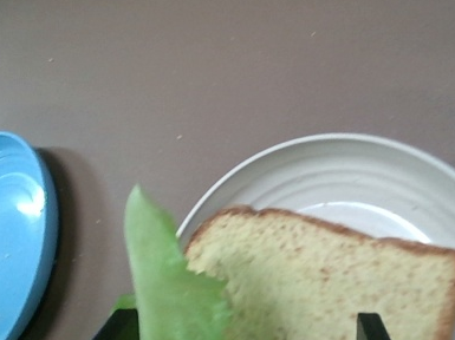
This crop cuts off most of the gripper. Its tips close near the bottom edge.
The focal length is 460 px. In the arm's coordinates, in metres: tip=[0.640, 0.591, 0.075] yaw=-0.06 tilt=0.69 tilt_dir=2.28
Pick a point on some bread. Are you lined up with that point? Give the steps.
Bread: pixel (303, 273)
Going straight down, the gripper lands at: (316, 330)
Offset right in the picture ~ -0.005 m
Offset up in the picture ~ 0.027 m
Picture right, in the arm's axes = (cos(yaw), sin(yaw)) = (cos(-0.06), sin(-0.06)) = (0.998, -0.060)
Picture up, in the arm's axes = (-sin(yaw), cos(yaw)) = (0.060, 0.998)
Move = offset right * picture right + offset up * picture up = -0.005 * (0.998, -0.060) + 0.027 * (0.060, 0.998) = (-0.003, 0.027) m
Goal = tip + move = (0.640, 0.591) + (-0.003, 0.027) = (0.637, 0.618) m
Length of the move = sqrt((-0.003)**2 + 0.027**2) = 0.027 m
Lined up (within 0.02 m)? 0.027 >= 0.02, so no
